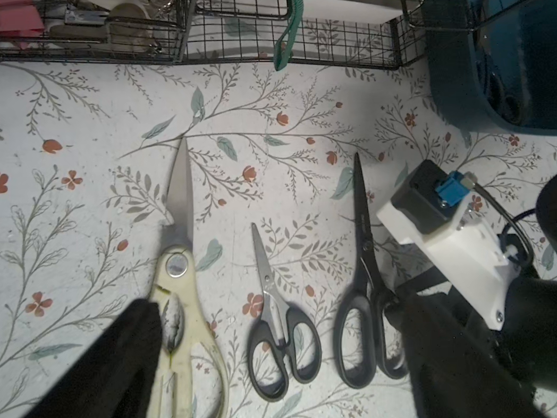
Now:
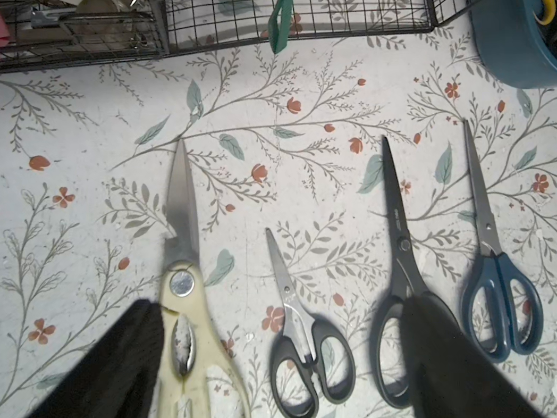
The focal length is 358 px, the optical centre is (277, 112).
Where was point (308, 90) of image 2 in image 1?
[295, 106]
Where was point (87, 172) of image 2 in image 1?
[96, 159]
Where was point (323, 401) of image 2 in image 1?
[292, 381]
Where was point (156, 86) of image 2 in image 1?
[165, 89]
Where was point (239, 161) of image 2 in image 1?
[233, 162]
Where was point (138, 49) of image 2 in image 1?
[154, 54]
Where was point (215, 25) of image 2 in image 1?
[222, 42]
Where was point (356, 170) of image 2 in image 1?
[330, 179]
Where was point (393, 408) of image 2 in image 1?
[351, 390]
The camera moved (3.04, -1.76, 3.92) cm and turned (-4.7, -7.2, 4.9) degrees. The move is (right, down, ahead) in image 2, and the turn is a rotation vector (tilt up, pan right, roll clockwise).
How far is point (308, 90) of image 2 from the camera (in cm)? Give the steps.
Match in image 1: (295, 106)
Lens distortion: small
Without the rotation = (295, 106) rotated by (4.7, 7.2, -4.9) degrees = (339, 73)
Shift in x = 339 - 308 = 31 px
Pixels from centre = 339 - 277 = 62 px
Depth = (focal length * move right - pixels from centre * move ahead) / shift = (358 * 3.04 - 62 * 3.92) / 31 = (1088.32 - 243.04) / 31 = 845.28 / 31 = 27.3 cm
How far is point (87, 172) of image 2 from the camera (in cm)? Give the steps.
Match in image 1: (96, 159)
Lens distortion: small
Without the rotation = (96, 159) rotated by (4.7, 7.2, -4.9) degrees = (154, 140)
Shift in x = 154 - 87 = 67 px
Pixels from centre = 154 - 277 = -123 px
Depth = (focal length * move right - pixels from centre * move ahead) / shift = (358 * 3.04 - (-123) * 3.92) / 67 = (1088.32 - (-482.16)) / 67 = 1570.48 / 67 = 23.4 cm
